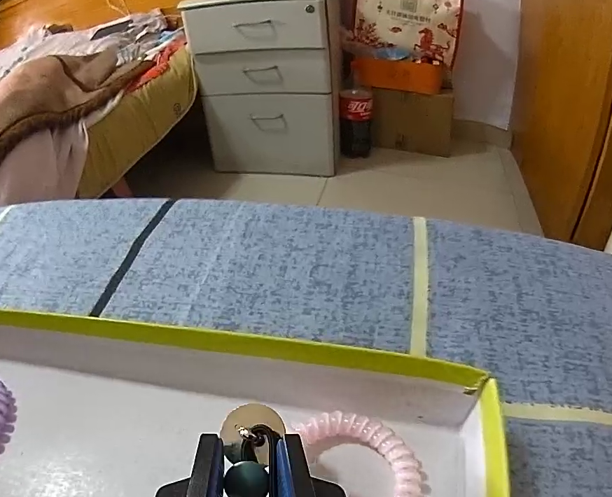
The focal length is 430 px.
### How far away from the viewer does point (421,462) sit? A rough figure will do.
About 13 centimeters from the camera.

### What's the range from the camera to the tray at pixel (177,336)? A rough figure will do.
The tray at pixel (177,336) sits about 15 centimeters away.

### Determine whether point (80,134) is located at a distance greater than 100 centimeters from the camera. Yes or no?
no

